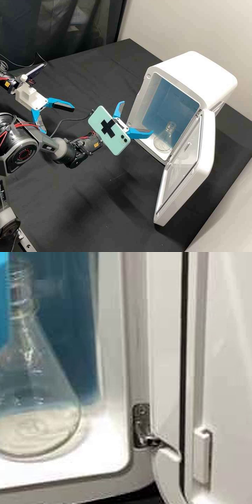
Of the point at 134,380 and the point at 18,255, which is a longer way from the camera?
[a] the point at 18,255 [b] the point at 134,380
a
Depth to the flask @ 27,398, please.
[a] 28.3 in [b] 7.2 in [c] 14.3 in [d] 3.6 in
c
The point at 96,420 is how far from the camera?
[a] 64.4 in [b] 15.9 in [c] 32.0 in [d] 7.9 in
b
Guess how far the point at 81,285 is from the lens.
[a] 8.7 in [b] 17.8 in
b
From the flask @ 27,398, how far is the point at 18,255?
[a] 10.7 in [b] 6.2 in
b
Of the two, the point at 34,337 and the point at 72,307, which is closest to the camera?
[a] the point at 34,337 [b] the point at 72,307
a
